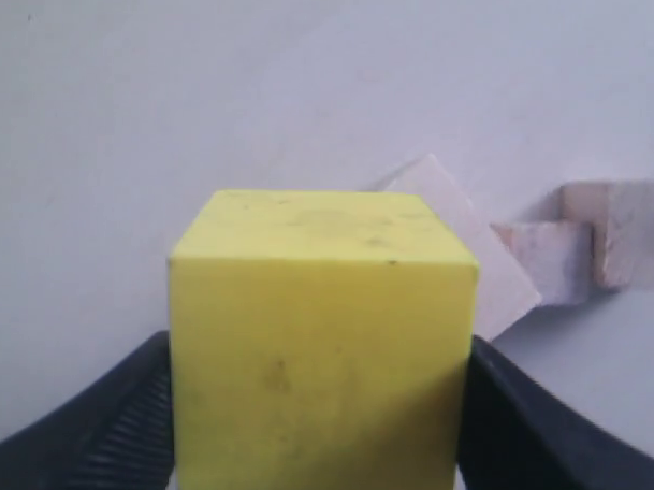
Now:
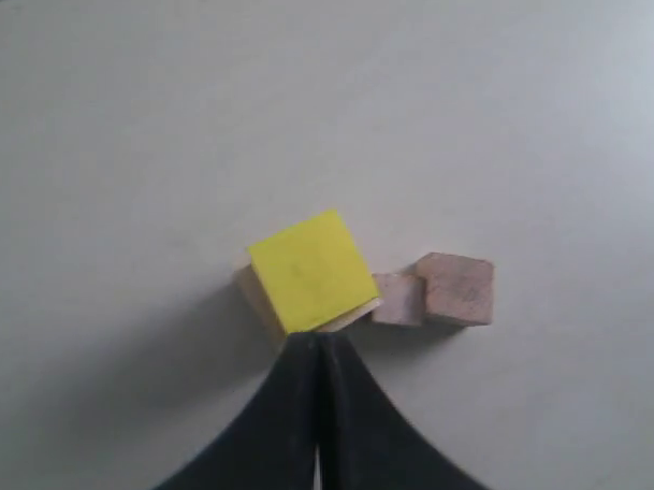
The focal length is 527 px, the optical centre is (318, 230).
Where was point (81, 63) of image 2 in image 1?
out of view
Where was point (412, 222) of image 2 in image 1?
[549, 125]
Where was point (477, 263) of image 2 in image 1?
out of view
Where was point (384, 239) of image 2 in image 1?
[506, 158]
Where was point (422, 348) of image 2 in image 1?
[577, 312]
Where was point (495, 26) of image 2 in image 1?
out of view
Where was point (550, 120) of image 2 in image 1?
out of view
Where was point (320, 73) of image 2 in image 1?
out of view
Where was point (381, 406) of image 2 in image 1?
on the gripper
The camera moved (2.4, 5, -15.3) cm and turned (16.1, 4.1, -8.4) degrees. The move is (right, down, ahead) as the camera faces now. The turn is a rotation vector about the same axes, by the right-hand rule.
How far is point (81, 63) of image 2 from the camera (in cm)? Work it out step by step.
Match in image 1: out of view, so can't triangulate
Depth ≈ 46.9 cm
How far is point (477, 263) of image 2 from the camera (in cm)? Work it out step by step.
Match in image 1: out of view, so can't triangulate
Depth ≈ 40.0 cm
